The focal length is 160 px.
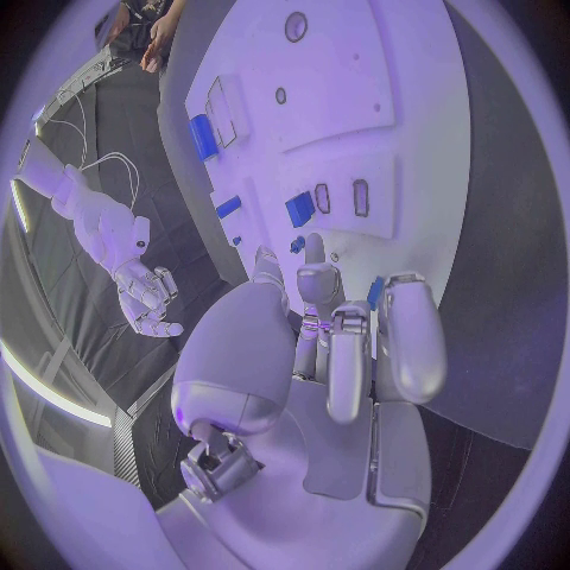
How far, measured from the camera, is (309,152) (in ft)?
0.409

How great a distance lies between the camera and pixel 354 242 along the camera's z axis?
0.479ft

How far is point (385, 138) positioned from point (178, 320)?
1300 millimetres

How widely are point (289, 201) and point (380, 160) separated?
0.079 m

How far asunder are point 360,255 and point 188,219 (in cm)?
107.6

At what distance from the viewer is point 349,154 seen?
0.335 feet

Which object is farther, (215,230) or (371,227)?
(215,230)

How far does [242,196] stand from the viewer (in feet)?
0.706

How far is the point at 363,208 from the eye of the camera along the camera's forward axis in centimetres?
11.3

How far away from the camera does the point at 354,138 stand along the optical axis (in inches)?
3.68

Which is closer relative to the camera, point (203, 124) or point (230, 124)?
point (230, 124)

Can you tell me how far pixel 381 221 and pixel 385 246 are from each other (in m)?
0.023

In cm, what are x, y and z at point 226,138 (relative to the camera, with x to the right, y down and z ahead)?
(-7.6, -14.5, 15.9)

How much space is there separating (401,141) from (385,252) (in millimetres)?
74

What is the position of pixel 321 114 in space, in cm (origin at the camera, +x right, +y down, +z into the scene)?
(2.5, -10.2, 9.3)

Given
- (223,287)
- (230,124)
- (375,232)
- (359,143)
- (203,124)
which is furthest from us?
(223,287)

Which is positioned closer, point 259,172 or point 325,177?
point 325,177

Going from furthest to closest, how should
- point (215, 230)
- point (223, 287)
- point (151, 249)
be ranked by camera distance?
1. point (223, 287)
2. point (151, 249)
3. point (215, 230)

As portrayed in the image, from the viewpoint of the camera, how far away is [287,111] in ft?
0.353

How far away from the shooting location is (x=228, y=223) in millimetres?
295

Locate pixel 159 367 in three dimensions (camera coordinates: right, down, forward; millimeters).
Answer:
(-910, 464, 881)

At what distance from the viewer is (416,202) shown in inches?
3.40

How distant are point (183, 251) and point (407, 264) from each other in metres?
1.141
